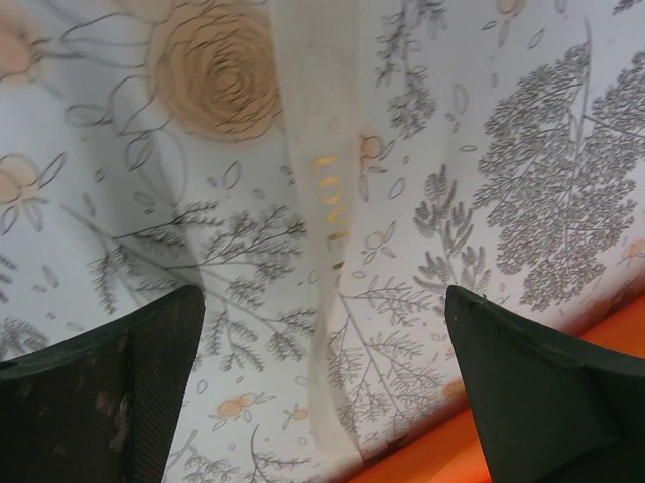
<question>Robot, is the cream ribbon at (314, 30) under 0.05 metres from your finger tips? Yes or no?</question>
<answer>No</answer>
